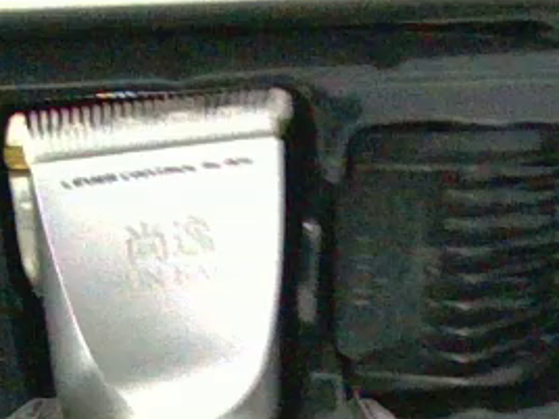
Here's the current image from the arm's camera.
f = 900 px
Seen from the camera, pixel <395, 42> lies at a depth of 15.0 cm.
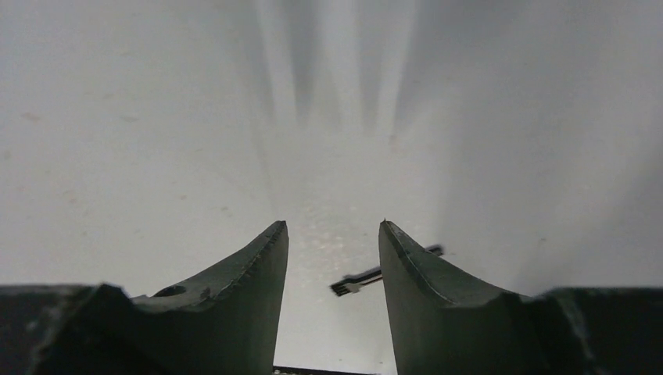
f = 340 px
Seen from the camera, pixel <585, 166> lies at a depth of 16.0 cm.
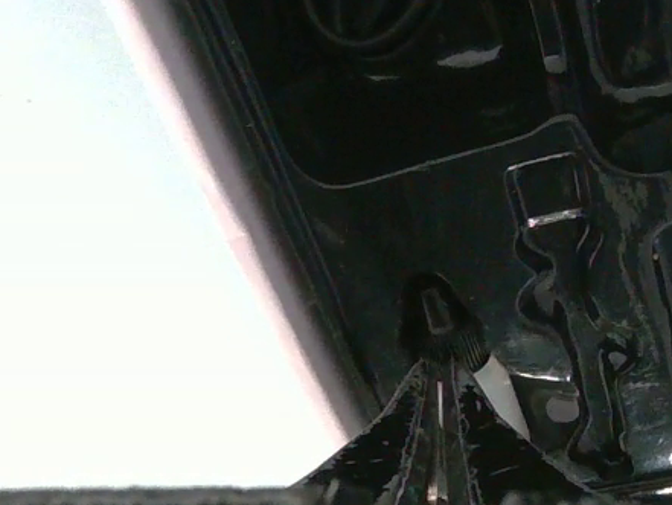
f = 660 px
Seen from the camera, pixel <223, 151> lies at a depth of 12.9 cm.
